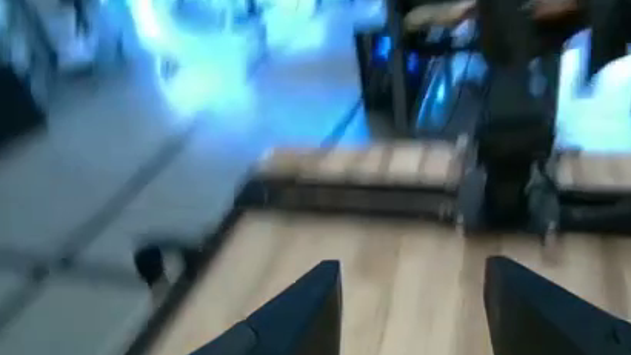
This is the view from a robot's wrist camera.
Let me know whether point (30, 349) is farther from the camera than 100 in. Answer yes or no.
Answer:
no
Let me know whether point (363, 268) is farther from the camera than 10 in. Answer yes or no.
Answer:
yes
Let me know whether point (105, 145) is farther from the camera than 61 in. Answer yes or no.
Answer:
yes
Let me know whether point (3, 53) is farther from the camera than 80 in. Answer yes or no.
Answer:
yes
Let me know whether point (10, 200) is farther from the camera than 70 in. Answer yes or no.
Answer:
yes
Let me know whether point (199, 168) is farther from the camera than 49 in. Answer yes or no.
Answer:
yes
